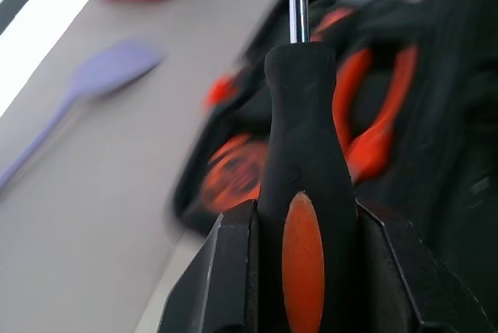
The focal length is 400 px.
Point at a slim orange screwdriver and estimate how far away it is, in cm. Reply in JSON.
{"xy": [310, 327], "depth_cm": 7.5}
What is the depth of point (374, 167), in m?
0.20
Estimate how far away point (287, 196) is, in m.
0.08
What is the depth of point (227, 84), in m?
0.30
